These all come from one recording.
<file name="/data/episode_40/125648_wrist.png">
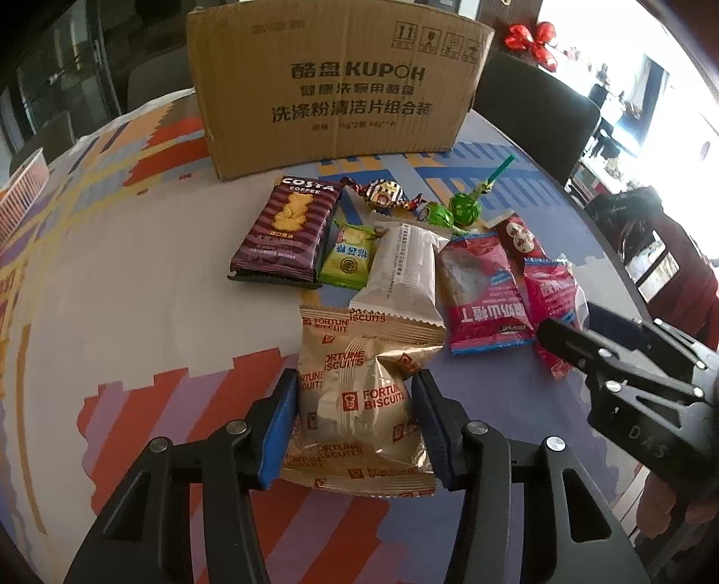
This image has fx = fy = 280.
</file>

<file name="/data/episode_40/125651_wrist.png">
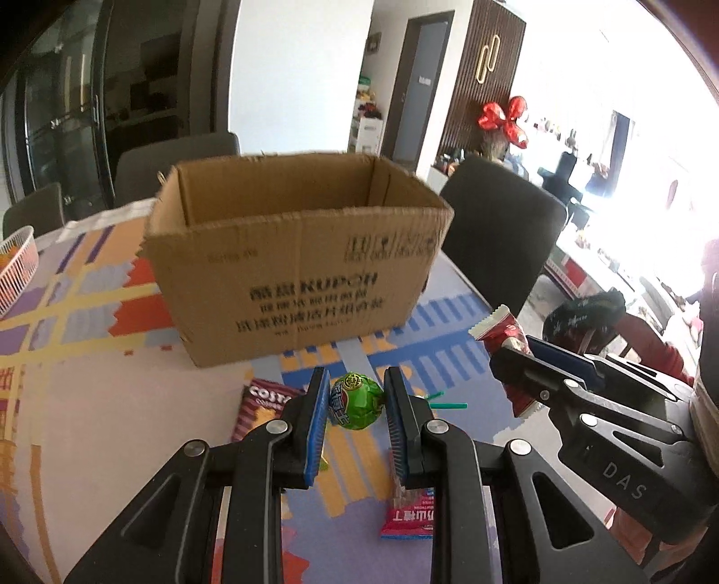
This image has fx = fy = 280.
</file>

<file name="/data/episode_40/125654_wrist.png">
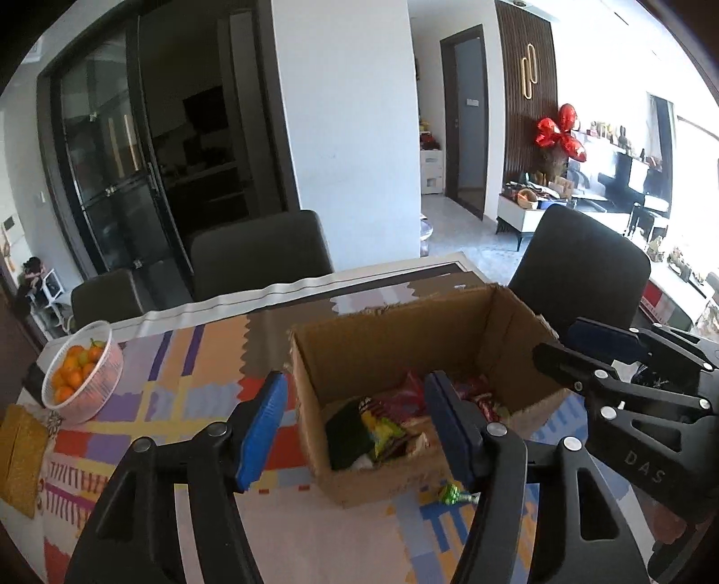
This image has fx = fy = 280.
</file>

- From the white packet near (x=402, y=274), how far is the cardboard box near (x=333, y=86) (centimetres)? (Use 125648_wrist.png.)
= 14.8
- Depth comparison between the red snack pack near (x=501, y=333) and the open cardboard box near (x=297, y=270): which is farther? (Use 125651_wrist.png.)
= open cardboard box
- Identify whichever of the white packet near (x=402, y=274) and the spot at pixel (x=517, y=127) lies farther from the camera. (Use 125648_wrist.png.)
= spot at pixel (x=517, y=127)
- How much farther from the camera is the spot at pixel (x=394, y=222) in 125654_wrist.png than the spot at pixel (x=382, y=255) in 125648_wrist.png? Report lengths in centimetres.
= 122.2
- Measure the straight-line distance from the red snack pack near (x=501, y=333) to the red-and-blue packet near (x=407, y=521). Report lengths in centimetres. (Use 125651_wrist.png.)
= 15.1
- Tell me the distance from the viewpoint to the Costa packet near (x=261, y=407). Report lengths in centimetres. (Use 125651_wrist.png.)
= 20.3
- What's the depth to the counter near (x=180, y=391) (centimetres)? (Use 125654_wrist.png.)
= 38.0
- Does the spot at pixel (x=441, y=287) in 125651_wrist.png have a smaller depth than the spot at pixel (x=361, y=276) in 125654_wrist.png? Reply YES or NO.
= YES
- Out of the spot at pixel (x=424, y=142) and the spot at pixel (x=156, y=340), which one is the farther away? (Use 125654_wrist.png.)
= spot at pixel (x=424, y=142)
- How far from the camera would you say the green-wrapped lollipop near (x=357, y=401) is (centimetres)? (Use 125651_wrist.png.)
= 11.4
